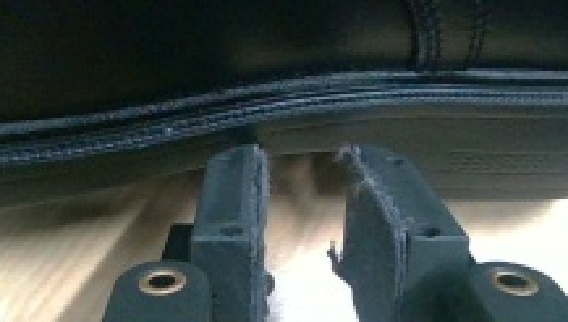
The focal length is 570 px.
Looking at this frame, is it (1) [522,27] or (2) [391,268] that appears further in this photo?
(1) [522,27]

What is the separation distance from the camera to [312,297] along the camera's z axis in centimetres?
13.5

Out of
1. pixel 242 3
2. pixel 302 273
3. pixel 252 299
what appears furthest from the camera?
pixel 302 273

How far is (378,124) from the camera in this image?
0.334 feet

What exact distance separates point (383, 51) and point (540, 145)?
0.038 meters

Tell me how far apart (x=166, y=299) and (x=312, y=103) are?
0.045 m

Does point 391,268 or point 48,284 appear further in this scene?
point 48,284

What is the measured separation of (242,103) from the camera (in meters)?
0.096

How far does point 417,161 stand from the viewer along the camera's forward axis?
0.371 ft

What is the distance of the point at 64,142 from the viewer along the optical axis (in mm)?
107

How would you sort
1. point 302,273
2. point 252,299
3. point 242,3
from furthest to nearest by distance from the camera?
point 302,273
point 242,3
point 252,299

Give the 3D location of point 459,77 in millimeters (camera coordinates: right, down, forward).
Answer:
(30, -14, 100)

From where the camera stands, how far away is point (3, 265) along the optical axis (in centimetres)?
12.2

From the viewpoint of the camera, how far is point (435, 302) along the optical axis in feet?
0.249

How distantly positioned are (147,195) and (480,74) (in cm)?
7.6

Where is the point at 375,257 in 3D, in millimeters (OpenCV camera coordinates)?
(13, 14, 83)

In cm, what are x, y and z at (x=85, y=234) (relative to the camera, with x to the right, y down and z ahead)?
(-4.7, 1.7, 13.0)

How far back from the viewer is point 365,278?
89mm

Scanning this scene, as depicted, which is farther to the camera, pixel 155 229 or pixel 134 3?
pixel 155 229

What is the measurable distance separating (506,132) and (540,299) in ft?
0.146

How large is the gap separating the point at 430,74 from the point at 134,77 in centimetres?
5.3

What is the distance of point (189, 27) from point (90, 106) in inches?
0.99

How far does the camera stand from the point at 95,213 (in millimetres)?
129
